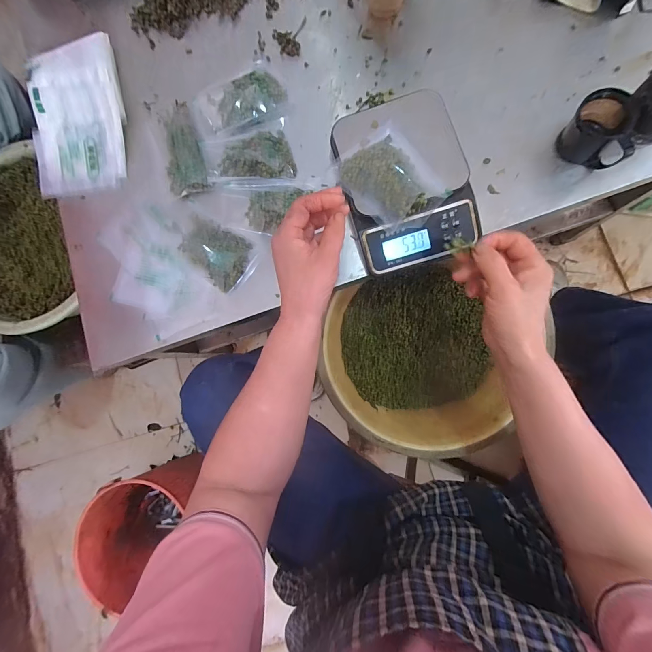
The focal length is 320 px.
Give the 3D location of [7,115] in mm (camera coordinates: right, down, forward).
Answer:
(-648, -428, 656)

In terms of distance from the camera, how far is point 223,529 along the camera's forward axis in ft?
0.916

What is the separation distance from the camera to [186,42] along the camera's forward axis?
1.773ft

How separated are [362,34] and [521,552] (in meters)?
0.729

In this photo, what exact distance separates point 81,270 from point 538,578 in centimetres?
71.5

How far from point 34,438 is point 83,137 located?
40.05 inches

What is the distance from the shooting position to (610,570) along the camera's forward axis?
0.896 ft

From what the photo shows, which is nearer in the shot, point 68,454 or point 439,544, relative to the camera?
point 439,544

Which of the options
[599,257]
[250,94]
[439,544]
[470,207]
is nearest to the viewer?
[439,544]

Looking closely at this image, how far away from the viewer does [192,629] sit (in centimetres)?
21.3

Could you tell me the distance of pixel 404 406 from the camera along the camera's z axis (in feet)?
2.128

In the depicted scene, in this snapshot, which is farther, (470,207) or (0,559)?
(0,559)

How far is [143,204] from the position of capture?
0.511 metres

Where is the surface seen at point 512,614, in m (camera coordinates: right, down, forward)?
(0.133, 0.205, 0.229)

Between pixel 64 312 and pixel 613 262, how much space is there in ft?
4.206

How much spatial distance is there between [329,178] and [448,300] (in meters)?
0.329

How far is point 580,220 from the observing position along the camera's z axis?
2.128 feet

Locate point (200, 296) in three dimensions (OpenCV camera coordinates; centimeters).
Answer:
(-18.5, -4.3, 47.4)

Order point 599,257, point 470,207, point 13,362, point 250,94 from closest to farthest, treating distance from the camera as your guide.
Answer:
point 470,207
point 250,94
point 13,362
point 599,257

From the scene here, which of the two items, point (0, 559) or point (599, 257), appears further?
point (0, 559)

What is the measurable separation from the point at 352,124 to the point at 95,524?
3.061ft

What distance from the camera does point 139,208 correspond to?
0.511 m

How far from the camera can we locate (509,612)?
0.755 feet
